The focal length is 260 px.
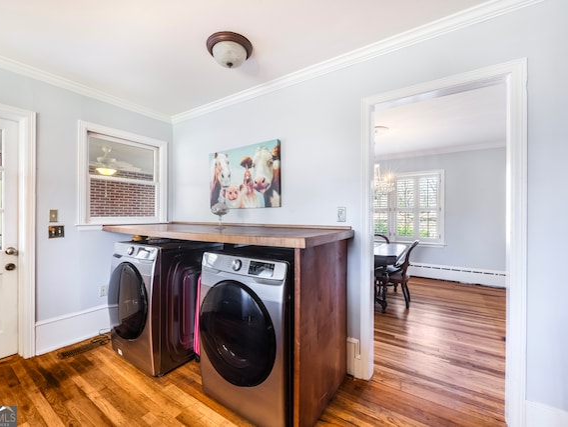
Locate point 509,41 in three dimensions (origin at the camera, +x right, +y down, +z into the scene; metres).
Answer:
(1.27, -0.97, 1.52)

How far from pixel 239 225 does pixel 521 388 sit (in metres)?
2.24

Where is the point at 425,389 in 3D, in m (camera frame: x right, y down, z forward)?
(0.97, 1.22, 1.84)

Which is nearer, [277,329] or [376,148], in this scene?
[277,329]

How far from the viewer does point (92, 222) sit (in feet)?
8.12

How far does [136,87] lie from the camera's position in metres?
2.40

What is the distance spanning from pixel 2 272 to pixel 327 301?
8.50 feet

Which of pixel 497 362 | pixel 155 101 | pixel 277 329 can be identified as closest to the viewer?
pixel 277 329

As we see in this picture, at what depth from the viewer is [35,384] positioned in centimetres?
172

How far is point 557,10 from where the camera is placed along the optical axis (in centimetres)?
143

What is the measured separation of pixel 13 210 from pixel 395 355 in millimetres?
3455

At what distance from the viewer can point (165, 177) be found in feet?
10.2

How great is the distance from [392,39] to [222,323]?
2167mm

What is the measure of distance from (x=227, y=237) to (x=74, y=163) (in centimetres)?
191

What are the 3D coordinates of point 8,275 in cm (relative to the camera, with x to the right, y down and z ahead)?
(-228, 51, 203)

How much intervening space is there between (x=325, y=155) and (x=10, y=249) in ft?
8.84

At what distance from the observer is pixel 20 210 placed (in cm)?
205

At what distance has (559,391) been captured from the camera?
1.42m

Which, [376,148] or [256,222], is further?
[376,148]

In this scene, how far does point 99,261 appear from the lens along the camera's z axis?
8.26 feet

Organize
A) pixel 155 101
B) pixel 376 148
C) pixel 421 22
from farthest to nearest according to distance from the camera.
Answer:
pixel 376 148, pixel 155 101, pixel 421 22

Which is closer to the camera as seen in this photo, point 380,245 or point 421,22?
point 421,22

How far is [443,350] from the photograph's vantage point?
94.1 inches
